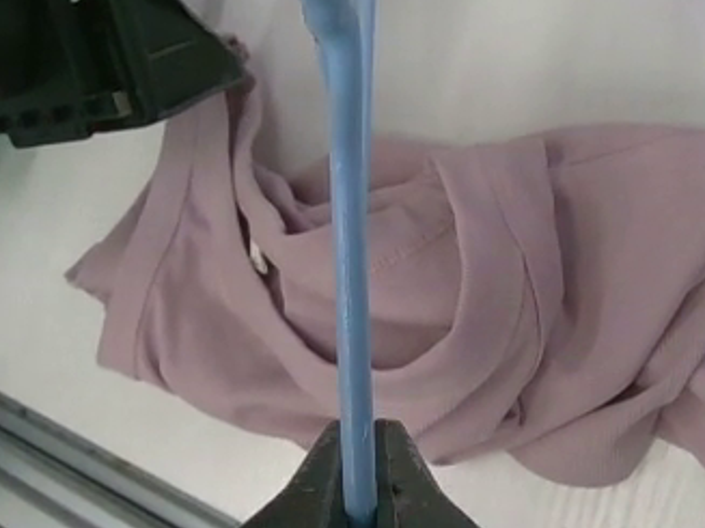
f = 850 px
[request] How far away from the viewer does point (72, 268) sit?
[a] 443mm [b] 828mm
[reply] a
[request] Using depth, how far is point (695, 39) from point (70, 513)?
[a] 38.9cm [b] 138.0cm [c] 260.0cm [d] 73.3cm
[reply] a
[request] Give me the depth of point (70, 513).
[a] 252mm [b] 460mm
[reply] b
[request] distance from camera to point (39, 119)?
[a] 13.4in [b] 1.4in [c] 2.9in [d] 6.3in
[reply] a
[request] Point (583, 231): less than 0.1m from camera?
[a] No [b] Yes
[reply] a
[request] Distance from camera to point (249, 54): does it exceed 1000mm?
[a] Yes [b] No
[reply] b
